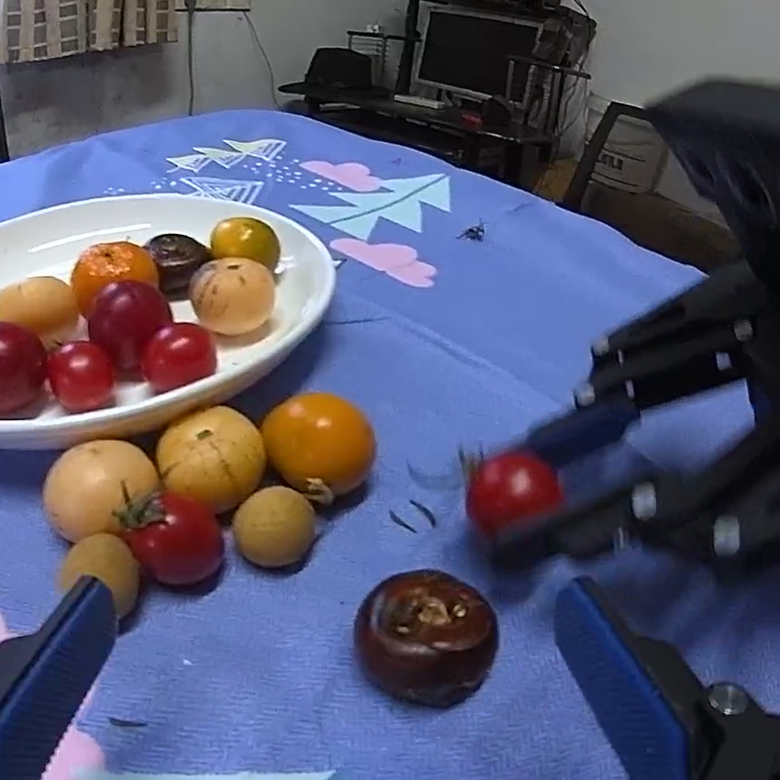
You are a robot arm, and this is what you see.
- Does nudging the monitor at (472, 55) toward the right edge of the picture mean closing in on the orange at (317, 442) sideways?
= no
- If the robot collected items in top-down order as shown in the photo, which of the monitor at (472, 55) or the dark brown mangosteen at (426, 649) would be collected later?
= the dark brown mangosteen
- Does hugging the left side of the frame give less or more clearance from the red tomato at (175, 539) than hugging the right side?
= less
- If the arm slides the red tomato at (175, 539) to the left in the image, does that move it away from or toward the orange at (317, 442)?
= away from
